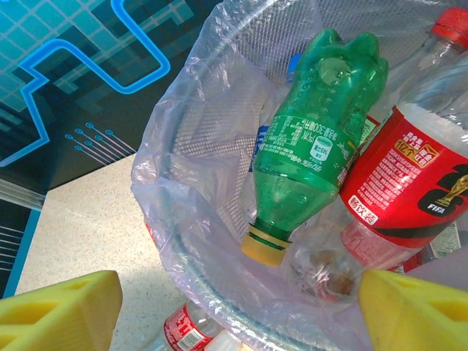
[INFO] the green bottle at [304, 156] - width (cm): 5.7
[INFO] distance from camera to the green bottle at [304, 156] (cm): 17.3
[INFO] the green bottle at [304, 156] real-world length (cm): 16.2
